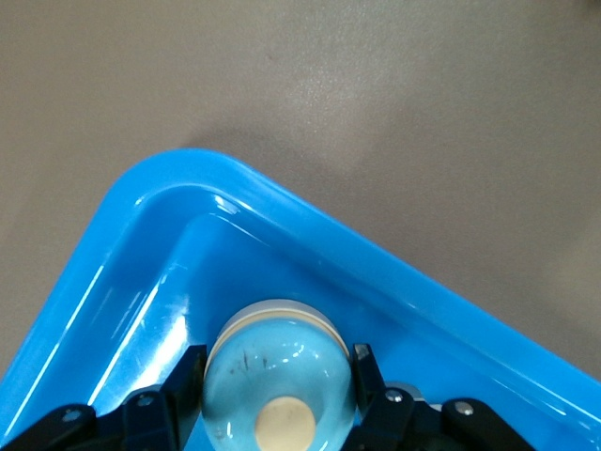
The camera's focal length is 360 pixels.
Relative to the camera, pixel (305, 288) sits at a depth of 158 millimetres.
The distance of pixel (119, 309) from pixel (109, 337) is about 15 millimetres.
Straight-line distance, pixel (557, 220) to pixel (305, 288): 116 millimetres.
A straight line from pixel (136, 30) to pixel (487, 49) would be 148 millimetres long.
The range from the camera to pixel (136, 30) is 151 millimetres.
